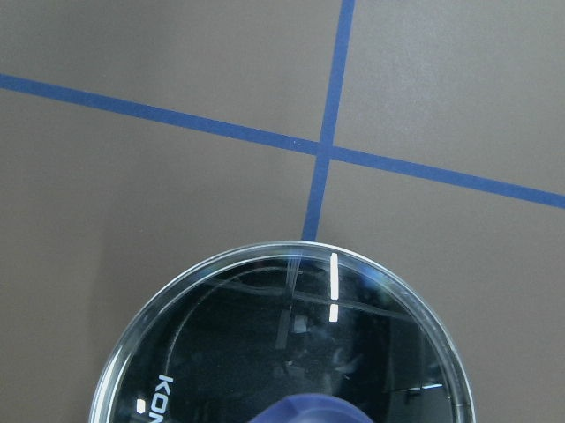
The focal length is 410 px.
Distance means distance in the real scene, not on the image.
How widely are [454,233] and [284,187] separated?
0.420 feet

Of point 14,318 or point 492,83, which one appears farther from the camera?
point 492,83

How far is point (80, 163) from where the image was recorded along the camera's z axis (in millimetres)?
280

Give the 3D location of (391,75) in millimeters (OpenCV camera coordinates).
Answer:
(82, -104, 309)

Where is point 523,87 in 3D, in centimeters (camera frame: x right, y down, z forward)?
(18.8, -9.8, 31.8)

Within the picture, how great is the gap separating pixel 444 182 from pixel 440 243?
4.5cm

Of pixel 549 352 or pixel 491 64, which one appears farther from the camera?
pixel 491 64

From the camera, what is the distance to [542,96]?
0.318m

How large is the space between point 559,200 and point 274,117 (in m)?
0.224

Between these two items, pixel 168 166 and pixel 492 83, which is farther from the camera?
pixel 492 83

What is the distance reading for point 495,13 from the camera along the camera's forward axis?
0.323m

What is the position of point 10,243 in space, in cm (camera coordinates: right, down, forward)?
(-17.9, 2.0, 26.9)

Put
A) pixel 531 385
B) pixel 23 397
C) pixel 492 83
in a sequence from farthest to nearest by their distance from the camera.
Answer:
pixel 492 83 → pixel 531 385 → pixel 23 397

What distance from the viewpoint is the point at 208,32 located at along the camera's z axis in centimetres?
29.9

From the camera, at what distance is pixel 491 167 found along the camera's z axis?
0.307m

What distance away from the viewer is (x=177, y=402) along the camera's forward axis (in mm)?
233

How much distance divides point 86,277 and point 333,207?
0.571ft

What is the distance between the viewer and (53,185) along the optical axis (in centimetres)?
27.6

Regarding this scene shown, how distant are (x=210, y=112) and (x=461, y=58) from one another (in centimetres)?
19.6

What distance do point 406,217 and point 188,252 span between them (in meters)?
0.157

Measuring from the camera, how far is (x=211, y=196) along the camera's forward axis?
11.23 inches

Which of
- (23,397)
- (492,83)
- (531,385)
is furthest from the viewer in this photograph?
(492,83)

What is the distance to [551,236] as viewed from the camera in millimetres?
305
